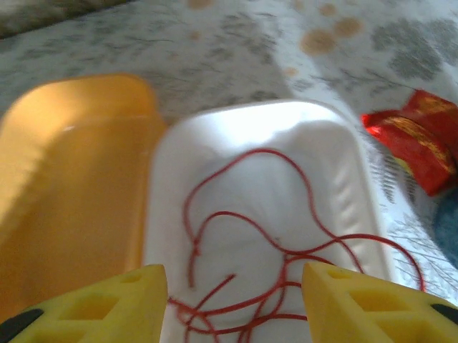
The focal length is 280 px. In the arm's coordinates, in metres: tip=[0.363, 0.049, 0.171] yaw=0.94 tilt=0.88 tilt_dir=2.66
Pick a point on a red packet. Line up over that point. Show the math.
Red packet: pixel (415, 139)
Spot straight below the gripper: (267, 288)
Offset right in the picture: about 0.133 m
Offset up in the picture: about 0.111 m
Picture right, in the arm's axes = (cos(yaw), sin(yaw)) = (cos(0.94), sin(0.94)) = (0.590, 0.808)
Picture up, in the arm's axes = (-sin(yaw), cos(yaw)) = (-0.808, 0.590)
Move = offset right * picture right + offset up * picture up = 0.133 * (0.590, 0.808) + 0.111 * (-0.808, 0.590) = (-0.011, 0.173) m
New position = tip + move = (0.363, 0.049) + (-0.011, 0.173) = (0.352, 0.222) m
Length of the move = sqrt((-0.011)^2 + 0.173^2) = 0.173 m
Lined up before the move (within 0.02 m)? 0.173 >= 0.02, so no
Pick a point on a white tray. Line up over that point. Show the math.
White tray: pixel (243, 118)
Spot straight below the gripper: (267, 288)
Offset right in the picture: about -0.007 m
Offset up in the picture: about 0.135 m
Picture right, in the arm's axes = (cos(yaw), sin(yaw)) = (cos(0.94), sin(0.94)) = (0.590, 0.808)
Picture up, in the arm's axes = (-sin(yaw), cos(yaw)) = (-0.808, 0.590)
Move = offset right * picture right + offset up * picture up = -0.007 * (0.590, 0.808) + 0.135 * (-0.808, 0.590) = (-0.113, 0.074) m
New position = tip + move = (0.363, 0.049) + (-0.113, 0.074) = (0.250, 0.123) m
Length of the move = sqrt((-0.113)^2 + 0.074^2) = 0.135 m
Lined up before the move (within 0.02 m)? 0.135 >= 0.02, so no
